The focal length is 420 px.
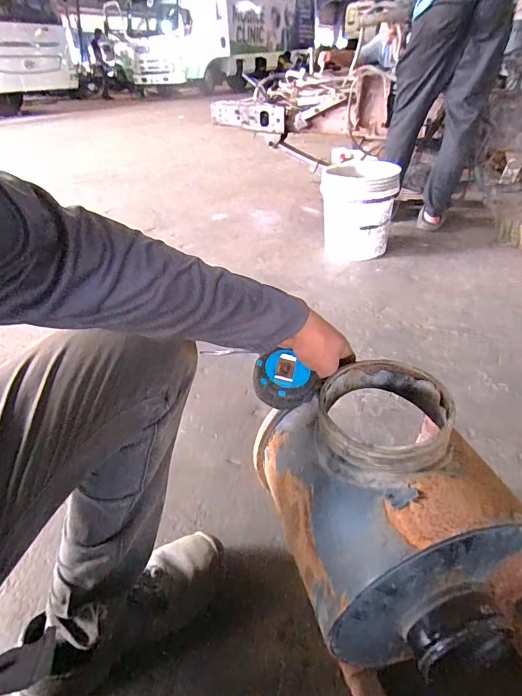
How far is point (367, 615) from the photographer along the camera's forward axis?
41.7cm

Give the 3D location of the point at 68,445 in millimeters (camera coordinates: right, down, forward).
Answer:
(-189, 95, 414)

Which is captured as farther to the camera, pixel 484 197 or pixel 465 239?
pixel 484 197

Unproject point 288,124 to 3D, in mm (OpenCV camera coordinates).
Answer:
(155, -1270, 2393)

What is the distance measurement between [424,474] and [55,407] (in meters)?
0.377

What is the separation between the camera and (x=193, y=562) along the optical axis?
2.119 feet

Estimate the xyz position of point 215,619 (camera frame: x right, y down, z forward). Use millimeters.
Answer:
(-68, 408, 634)

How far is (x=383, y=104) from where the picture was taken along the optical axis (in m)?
2.093

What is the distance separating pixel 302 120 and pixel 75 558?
239.5 cm

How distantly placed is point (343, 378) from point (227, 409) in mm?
539

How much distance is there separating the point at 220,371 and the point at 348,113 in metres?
1.747

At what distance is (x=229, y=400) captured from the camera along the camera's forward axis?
1.049 meters

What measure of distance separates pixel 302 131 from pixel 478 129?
0.931 metres

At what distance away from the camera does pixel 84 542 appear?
0.498 metres

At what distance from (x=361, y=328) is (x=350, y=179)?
2.179 feet

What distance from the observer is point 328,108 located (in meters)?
2.246

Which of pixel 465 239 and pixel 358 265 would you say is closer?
pixel 358 265

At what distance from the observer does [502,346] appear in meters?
1.181

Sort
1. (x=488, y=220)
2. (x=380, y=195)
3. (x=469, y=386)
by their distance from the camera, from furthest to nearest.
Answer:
(x=488, y=220) > (x=380, y=195) > (x=469, y=386)

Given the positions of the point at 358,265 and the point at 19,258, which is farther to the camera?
the point at 358,265

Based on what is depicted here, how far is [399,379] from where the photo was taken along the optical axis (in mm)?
541

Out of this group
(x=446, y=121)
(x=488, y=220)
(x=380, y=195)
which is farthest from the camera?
(x=488, y=220)

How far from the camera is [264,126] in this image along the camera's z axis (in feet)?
8.065
